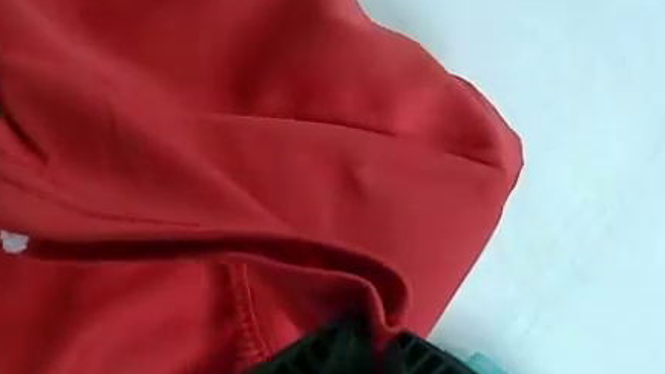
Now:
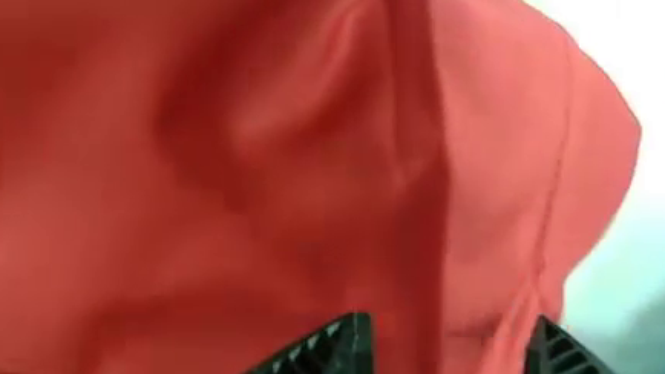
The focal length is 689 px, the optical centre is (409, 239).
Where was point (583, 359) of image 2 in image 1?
on the gripper
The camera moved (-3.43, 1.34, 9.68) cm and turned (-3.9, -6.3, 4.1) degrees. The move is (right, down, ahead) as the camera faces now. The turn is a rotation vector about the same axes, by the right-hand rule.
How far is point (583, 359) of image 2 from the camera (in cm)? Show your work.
In image 1: it moves with the camera, so can't triangulate
Depth by eye ≈ 11.5 cm
